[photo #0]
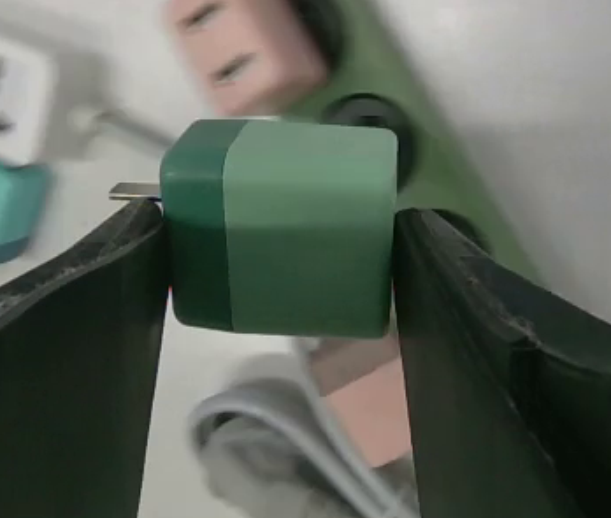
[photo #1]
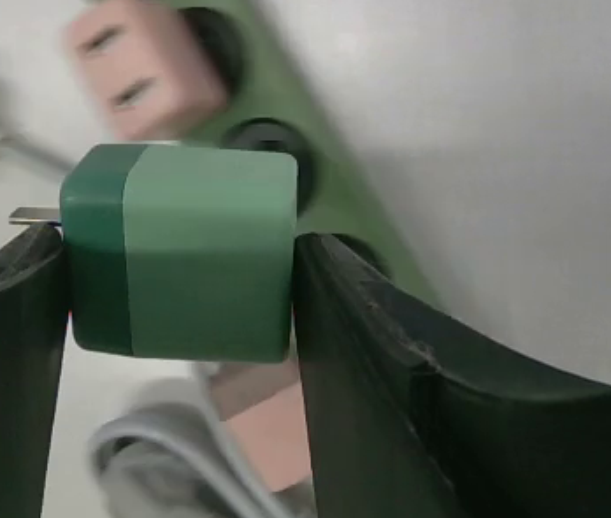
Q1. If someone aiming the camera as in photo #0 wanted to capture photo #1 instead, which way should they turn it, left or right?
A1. right

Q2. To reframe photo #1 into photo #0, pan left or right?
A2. left

